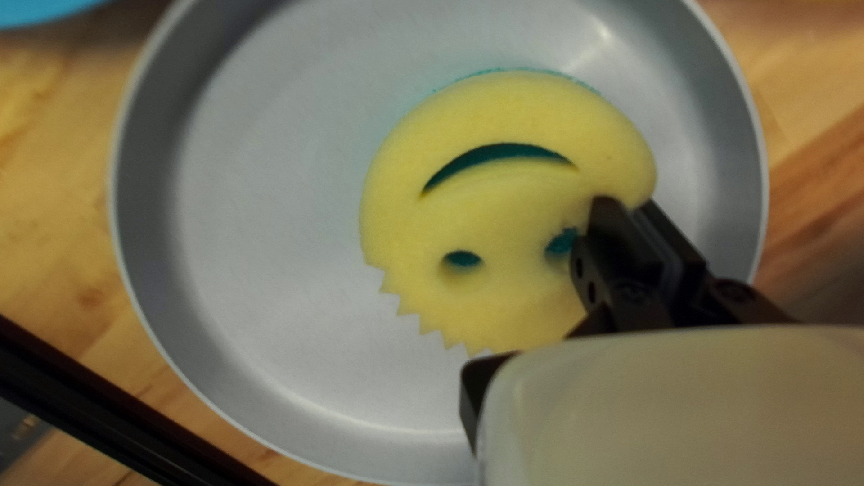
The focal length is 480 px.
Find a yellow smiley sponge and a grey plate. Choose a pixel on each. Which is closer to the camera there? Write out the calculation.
Yellow smiley sponge: pixel (500, 223), depth: about 15.2 cm
Grey plate: pixel (269, 202), depth: about 19.6 cm
Comparison: 15.2 < 19.6
Answer: yellow smiley sponge
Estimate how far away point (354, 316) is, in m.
0.223
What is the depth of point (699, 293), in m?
0.113
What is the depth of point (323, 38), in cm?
16.6
